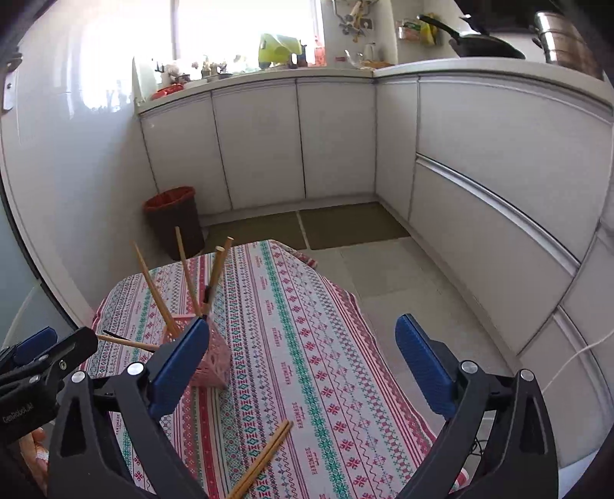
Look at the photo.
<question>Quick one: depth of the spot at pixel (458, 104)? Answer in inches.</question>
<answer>~19.0 inches.</answer>
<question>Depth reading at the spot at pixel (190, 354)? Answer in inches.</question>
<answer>~3.4 inches.</answer>
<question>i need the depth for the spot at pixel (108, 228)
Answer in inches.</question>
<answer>~25.9 inches.</answer>
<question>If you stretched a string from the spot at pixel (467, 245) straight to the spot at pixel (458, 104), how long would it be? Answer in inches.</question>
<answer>~17.4 inches.</answer>
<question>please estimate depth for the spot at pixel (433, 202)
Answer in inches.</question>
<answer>~29.9 inches.</answer>
